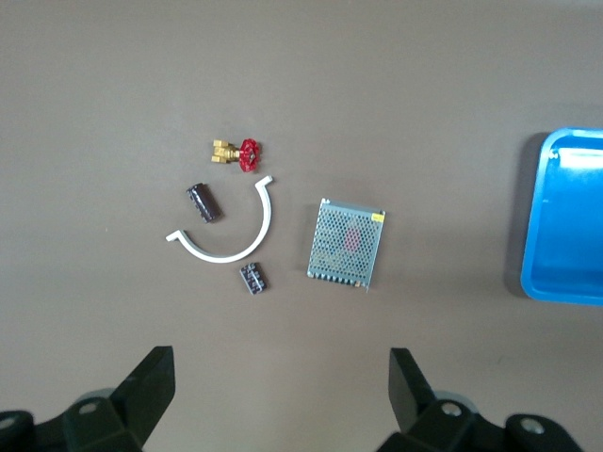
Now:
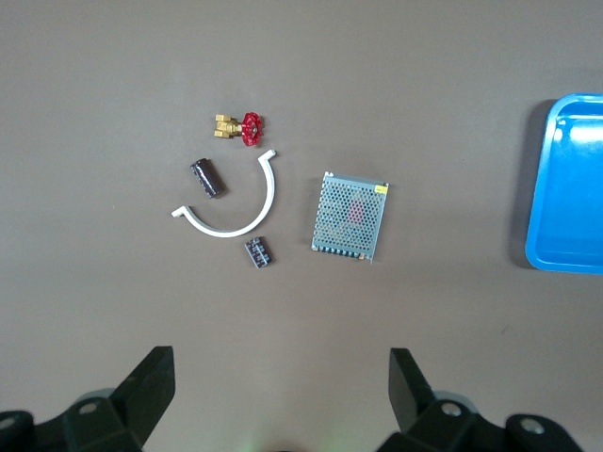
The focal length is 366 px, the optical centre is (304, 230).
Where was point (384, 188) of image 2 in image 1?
[381, 216]
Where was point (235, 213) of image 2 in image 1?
[230, 238]
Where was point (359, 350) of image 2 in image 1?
[354, 379]
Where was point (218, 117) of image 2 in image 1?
[215, 142]
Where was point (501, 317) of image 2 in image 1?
[497, 347]
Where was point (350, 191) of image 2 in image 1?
[346, 219]
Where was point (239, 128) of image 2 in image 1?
[237, 154]
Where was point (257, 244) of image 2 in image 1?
[252, 270]
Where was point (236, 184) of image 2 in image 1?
[233, 209]
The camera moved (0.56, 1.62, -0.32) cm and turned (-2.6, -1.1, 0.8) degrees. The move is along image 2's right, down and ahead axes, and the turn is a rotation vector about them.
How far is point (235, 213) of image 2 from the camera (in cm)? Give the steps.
Same point in image 1: (230, 238)
Lens distortion: small
Corrected for the turn = (230, 238) rotated by (2.6, 1.1, -0.8) degrees = (237, 222)
Shift in y = 222 - 213 = 9 px, too small to triangulate
Depth: about 61.7 cm
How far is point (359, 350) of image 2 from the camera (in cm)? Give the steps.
Same point in image 1: (354, 379)
Lens distortion: small
Corrected for the turn = (354, 379) rotated by (2.6, 1.1, -0.8) degrees = (362, 360)
Shift in y = 360 - 350 = 10 px
Pixels from centre = 360 - 230 = 130 px
Depth = (focal length * move down - pixels from centre * move ahead) / shift = (366 * 1.62 - 130 * (-0.32)) / 10 = (592.92 - (-41.6)) / 10 = 634.52 / 10 = 63.5 cm
